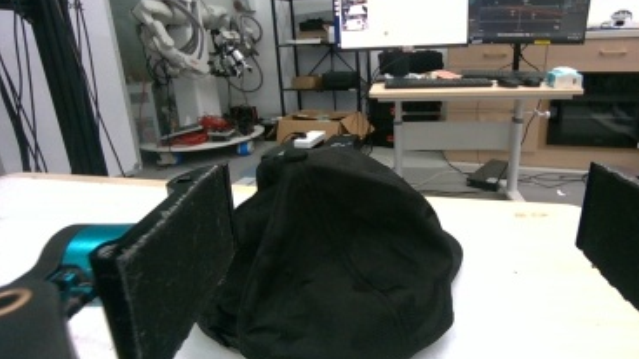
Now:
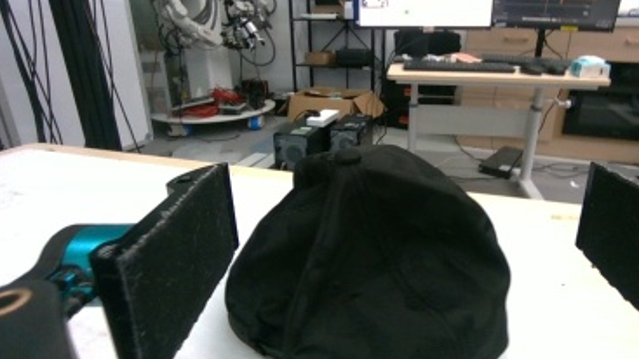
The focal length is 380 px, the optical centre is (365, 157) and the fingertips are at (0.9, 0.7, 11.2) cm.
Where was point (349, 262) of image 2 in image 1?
[299, 250]
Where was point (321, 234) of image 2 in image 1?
[270, 224]
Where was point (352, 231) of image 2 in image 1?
[301, 222]
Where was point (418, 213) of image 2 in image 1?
[363, 204]
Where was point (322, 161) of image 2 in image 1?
[275, 161]
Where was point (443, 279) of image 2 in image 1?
[388, 264]
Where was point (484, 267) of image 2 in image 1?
[428, 252]
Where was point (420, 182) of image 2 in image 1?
[363, 175]
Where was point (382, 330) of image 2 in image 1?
[328, 310]
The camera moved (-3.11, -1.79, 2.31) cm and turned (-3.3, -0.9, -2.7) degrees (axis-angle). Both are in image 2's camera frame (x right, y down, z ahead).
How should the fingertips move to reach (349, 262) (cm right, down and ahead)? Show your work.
Match in image 1: (299, 250)
Lens distortion: small
Corrected for the turn = (299, 250) rotated by (3.3, 0.9, 2.7) degrees = (302, 224)
Parallax in x = 302 − 349 = -47 px
Pixels from centre = 302 − 365 = -63 px
Depth = (focal length × move right − pixels from centre × move ahead) ÷ parallax = (380 × (-3.11) − (-63) × 2.31) ÷ (-47) = (-1181.8 − (-145.53)) ÷ (-47) = -1036.27 ÷ (-47) = 22.0 cm
Right of the camera = (x − centre x) × depth ÷ focal length = (349 − 365) × 22.0 ÷ 380 = -0.9 cm
Down from the camera = (y − centre y) × depth ÷ focal length = (262 − 157) × 22.0 ÷ 380 = 6.1 cm
From the fingertips = (right, down, depth) − fingertips = (-0.9, 6.1, 22.0) − (0.9, 0.7, 11.2) = (-1.8, 5.4, 10.8) cm
Is that point where the fingertips would close? no
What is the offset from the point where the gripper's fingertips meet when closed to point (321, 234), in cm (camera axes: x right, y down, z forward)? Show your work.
Match in image 1: (270, 224)
Lens distortion: small
Corrected for the turn = (270, 224) rotated by (3.3, 0.9, 2.7) degrees = (275, 197)
Parallax in x = 275 − 321 = -46 px
Pixels from centre = 275 − 365 = -90 px
Depth = (focal length × move right − pixels from centre × move ahead) ÷ parallax = (380 × (-3.11) − (-90) × 2.31) ÷ (-46) = (-1181.8 − (-207.9)) ÷ (-46) = -973.9 ÷ (-46) = 21.2 cm
Right of the camera = (x − centre x) × depth ÷ focal length = (321 − 365) × 21.2 ÷ 380 = -2.5 cm
Down from the camera = (y − centre y) × depth ÷ focal length = (234 − 157) × 21.2 ÷ 380 = 4.3 cm
From the fingertips = (right, down, depth) − fingertips = (-2.5, 4.3, 21.2) − (0.9, 0.7, 11.2) = (-3.4, 3.6, 10.0) cm
Is that point where the fingertips would close? no
